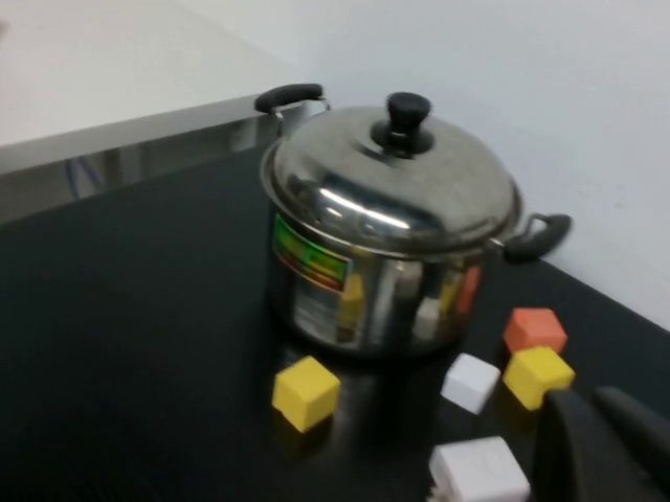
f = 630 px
Going by depth from the camera, is the spot at (458, 437) the nearer one relative to the spot at (158, 265)?
Answer:
yes
10 inches — is the spot at (25, 224) closer than that to the camera?
Answer:
no
Depth estimate for the spot at (28, 131), please.
Answer:
24.6 inches
